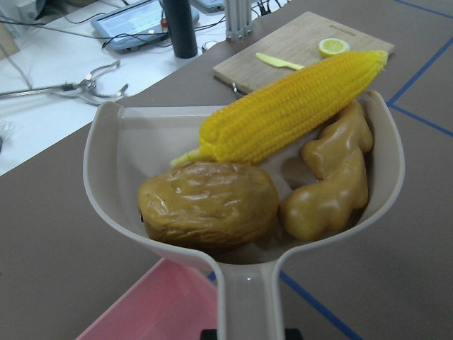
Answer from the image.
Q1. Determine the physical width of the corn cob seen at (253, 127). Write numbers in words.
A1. Four centimetres

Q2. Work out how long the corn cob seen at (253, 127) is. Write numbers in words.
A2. Sixteen centimetres

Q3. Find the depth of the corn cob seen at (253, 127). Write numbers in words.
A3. Twenty-one centimetres

